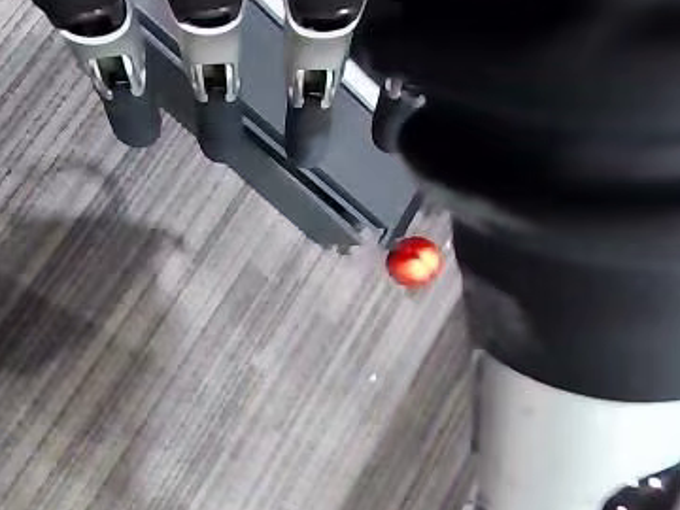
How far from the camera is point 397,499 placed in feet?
2.36

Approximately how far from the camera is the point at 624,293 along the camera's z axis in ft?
0.24

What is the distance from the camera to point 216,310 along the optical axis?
611 mm

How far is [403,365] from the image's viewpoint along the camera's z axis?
28.49 inches

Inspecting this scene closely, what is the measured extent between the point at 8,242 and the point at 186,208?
6.86 inches

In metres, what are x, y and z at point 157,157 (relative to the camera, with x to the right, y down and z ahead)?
(-0.189, -0.100, 0.582)

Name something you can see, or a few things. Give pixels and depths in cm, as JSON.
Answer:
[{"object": "carpeted floor", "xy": [229, 461], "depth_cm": 61.8}, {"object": "small red ball", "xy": [412, 263], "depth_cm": 66.7}]

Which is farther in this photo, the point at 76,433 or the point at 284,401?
the point at 284,401

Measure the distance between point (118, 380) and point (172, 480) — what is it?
127 mm

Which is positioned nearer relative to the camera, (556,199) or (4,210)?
(556,199)

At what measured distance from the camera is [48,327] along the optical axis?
0.53 meters

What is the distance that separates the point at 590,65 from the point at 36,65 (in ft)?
1.93

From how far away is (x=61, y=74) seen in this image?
540mm

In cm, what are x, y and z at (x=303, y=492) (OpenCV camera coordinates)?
(-4.4, 28.0, 66.0)

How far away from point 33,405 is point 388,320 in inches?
16.10

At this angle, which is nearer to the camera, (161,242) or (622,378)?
(622,378)

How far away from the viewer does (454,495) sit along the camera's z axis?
2.497ft

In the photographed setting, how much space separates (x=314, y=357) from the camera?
26.23 inches
